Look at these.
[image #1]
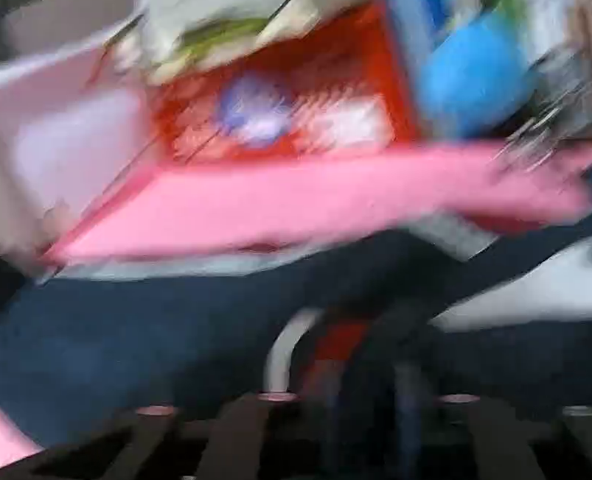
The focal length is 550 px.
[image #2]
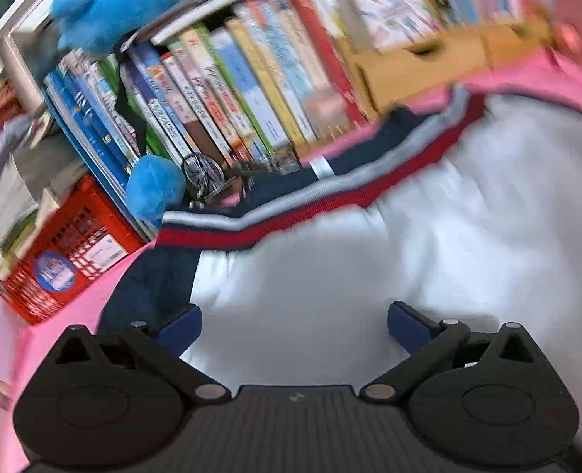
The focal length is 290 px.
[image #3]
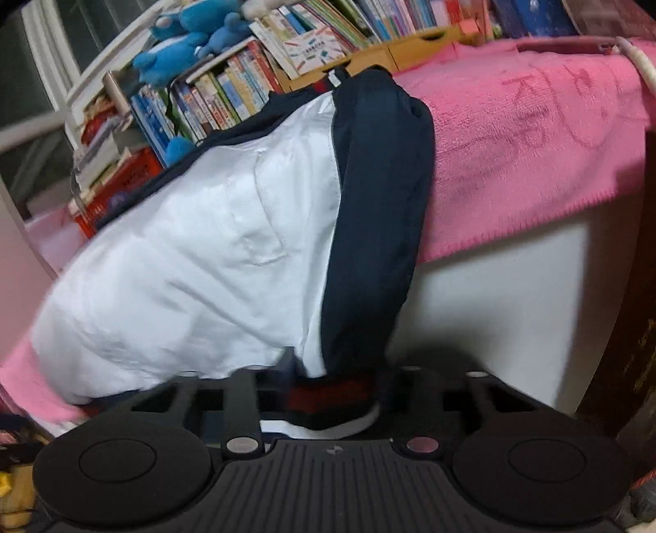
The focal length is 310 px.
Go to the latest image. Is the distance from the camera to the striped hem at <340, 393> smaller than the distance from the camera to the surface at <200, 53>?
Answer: yes
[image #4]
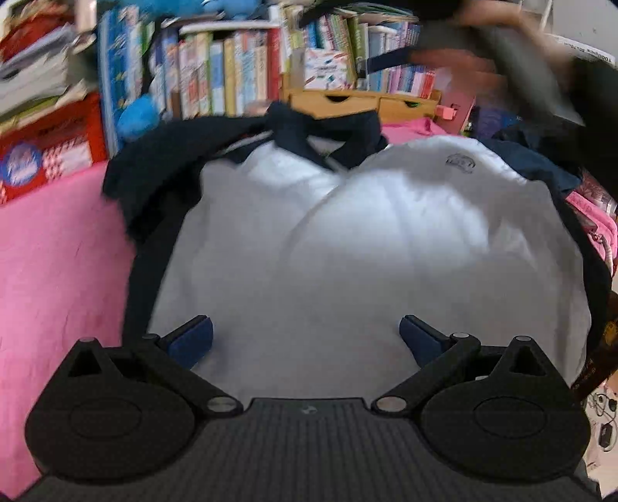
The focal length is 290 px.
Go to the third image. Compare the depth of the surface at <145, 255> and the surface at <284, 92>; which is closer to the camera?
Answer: the surface at <145, 255>
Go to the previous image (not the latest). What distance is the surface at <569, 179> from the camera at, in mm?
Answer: about 129 millimeters
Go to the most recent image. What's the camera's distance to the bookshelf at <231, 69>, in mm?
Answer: about 482 millimeters
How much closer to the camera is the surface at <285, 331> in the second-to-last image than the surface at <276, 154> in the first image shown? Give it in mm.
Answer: 414 millimeters
